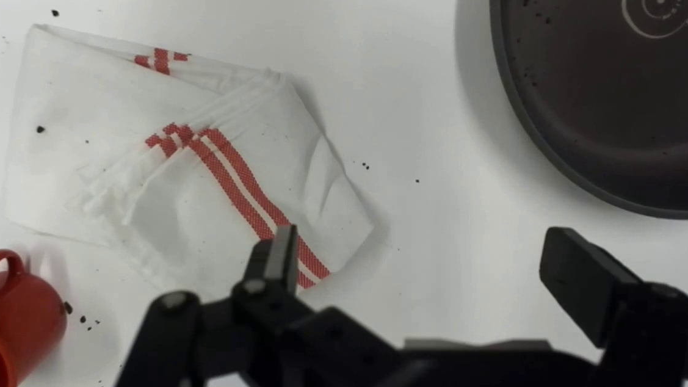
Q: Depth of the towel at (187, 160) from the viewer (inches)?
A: The towel at (187, 160) sits about 12.0 inches away.
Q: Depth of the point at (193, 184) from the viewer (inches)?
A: The point at (193, 184) sits about 12.2 inches away.
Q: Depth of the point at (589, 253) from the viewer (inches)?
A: The point at (589, 253) sits about 5.5 inches away.
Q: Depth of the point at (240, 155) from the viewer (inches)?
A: The point at (240, 155) sits about 12.2 inches away.
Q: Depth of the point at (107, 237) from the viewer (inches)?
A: The point at (107, 237) sits about 12.0 inches away.
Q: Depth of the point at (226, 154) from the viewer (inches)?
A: The point at (226, 154) sits about 12.2 inches away.
